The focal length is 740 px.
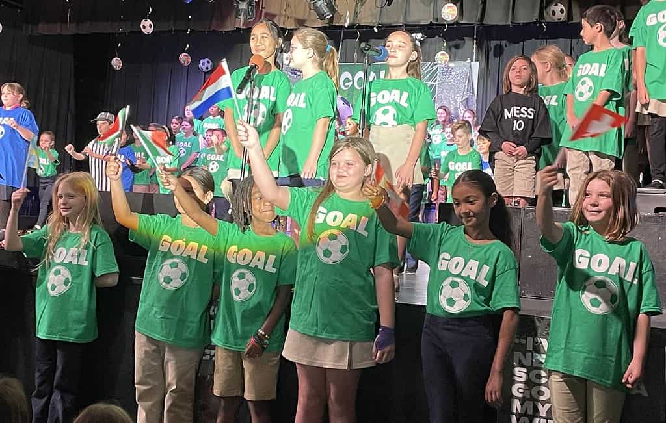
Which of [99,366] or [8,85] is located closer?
[99,366]

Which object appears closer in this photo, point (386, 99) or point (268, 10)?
point (386, 99)

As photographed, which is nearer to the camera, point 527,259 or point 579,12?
point 527,259

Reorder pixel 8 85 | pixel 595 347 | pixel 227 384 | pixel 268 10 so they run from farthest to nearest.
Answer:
pixel 268 10 > pixel 8 85 > pixel 227 384 > pixel 595 347

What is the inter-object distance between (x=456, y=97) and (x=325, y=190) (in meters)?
6.46

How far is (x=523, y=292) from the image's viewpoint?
10.3 ft

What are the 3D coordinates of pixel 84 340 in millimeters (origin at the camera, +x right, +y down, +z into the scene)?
(-1126, 586, 3336)

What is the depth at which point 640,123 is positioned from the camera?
4066 millimetres

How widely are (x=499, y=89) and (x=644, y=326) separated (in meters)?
6.73

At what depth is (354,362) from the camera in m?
2.84

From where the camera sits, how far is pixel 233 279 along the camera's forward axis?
3.17 metres

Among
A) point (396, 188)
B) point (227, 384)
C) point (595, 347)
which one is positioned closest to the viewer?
point (595, 347)

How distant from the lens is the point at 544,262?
3.11 metres

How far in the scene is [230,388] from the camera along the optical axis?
10.2 feet

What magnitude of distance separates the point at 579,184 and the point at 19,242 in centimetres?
290

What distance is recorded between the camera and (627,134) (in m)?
4.16

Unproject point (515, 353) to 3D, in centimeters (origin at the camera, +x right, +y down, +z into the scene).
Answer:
(71, 55, 285)

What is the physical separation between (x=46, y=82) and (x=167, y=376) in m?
7.54

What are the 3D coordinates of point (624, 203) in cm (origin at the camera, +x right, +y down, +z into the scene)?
(105, -3, 266)

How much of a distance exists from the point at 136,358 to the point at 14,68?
706 cm

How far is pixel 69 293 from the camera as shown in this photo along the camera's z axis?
11.1ft

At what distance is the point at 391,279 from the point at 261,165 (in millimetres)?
685

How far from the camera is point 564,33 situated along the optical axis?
8.65 meters
